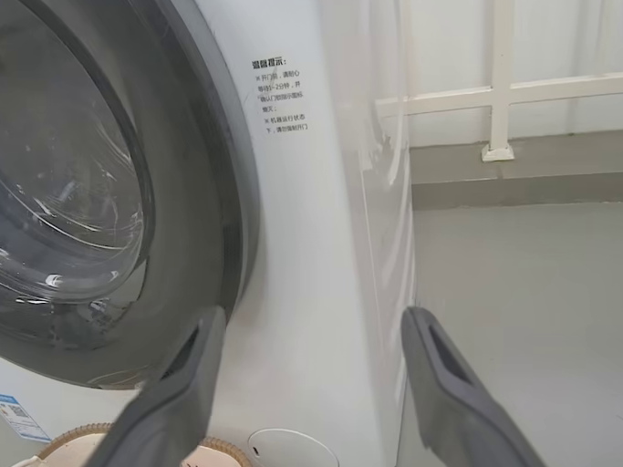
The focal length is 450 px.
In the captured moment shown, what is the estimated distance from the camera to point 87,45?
0.974 feet

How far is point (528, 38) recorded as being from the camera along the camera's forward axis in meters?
1.12

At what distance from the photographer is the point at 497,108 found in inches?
45.40

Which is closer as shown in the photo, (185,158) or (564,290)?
(185,158)

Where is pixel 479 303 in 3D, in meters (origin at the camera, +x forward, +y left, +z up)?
(0.829, -0.310, -0.130)

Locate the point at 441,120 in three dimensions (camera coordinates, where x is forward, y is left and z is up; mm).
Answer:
(1297, -358, 310)

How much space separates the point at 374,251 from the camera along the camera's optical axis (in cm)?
41.6

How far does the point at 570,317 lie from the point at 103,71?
0.77 m

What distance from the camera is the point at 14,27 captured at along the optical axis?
355mm

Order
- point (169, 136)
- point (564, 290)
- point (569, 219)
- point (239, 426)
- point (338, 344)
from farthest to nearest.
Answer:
point (569, 219) > point (564, 290) > point (239, 426) > point (338, 344) > point (169, 136)

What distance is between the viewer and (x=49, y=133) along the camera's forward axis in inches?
16.46

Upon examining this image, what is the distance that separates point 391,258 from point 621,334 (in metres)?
0.46

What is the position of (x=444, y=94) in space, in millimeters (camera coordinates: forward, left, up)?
(1187, -335, 349)

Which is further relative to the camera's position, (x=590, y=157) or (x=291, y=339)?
(x=590, y=157)

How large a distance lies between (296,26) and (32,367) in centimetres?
45.7

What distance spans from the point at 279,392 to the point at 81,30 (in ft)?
1.15

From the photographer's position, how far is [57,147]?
1.395ft

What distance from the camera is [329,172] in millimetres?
318

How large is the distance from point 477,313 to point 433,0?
77.3 cm

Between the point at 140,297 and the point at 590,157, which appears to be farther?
the point at 590,157

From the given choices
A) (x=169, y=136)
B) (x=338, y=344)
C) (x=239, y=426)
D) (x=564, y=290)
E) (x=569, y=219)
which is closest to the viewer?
(x=169, y=136)

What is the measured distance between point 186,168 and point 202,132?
0.03 m

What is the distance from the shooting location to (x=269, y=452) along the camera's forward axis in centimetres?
50.8
